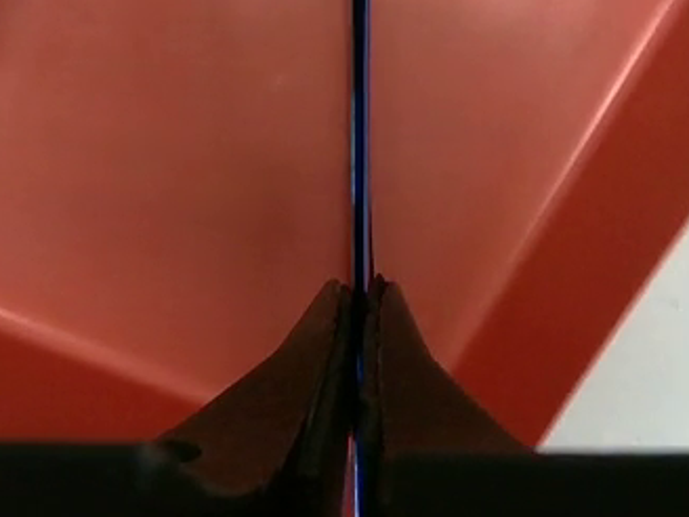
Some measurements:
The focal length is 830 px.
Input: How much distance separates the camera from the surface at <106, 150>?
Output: Around 22.1 cm.
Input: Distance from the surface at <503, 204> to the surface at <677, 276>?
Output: Around 7.2 cm.
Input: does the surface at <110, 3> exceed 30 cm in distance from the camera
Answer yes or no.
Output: No.
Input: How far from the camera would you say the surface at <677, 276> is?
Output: Around 27.0 cm.
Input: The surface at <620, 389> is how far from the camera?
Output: Around 28.4 cm.
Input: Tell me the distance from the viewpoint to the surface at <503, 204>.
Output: Around 24.6 cm.
